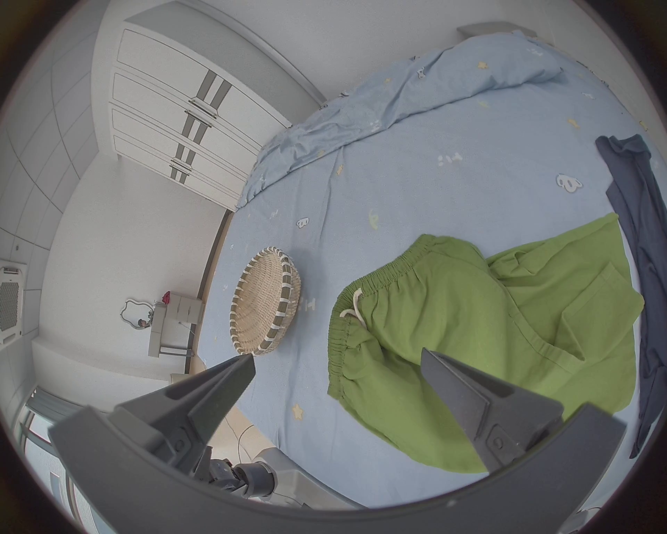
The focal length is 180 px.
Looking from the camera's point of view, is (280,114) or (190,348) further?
(190,348)

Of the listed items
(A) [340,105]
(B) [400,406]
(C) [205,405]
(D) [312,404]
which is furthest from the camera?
(A) [340,105]

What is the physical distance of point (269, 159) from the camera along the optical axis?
31.00 inches

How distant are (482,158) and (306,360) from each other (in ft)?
1.73

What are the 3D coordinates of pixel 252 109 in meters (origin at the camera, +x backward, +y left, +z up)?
(-0.847, 0.507, 0.994)

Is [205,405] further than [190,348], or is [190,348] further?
[190,348]

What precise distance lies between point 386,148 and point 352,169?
0.354 feet

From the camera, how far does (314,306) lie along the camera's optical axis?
37.9cm

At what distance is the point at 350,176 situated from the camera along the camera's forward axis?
448 mm

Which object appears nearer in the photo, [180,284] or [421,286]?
[421,286]

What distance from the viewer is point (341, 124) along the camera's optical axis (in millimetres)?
500

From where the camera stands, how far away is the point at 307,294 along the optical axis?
1.320 ft

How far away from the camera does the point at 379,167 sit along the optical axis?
1.290 feet

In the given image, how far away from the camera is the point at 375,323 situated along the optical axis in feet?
0.80

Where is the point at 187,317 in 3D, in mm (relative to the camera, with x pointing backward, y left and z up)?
(-2222, 2199, -756)

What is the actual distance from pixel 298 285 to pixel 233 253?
2.130ft

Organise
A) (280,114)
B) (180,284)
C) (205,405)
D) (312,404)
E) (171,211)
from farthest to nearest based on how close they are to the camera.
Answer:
1. (180,284)
2. (171,211)
3. (280,114)
4. (312,404)
5. (205,405)

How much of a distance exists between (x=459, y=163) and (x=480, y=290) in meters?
0.25

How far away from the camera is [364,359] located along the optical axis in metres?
0.22

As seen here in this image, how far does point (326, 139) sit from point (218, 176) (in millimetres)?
1488

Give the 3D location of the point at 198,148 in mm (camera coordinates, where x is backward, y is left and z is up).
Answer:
(-1119, 1128, 997)

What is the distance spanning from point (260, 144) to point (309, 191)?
3.260 ft

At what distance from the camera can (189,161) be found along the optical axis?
1.25m
